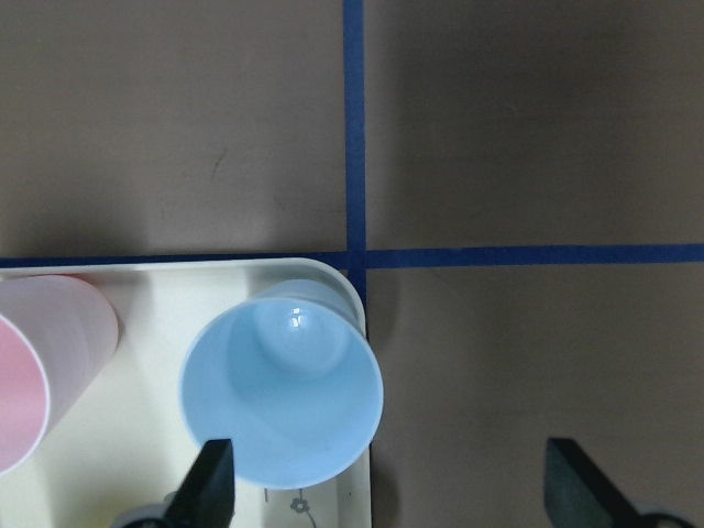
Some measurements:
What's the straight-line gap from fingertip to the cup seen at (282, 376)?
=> Roughly 11.9 centimeters
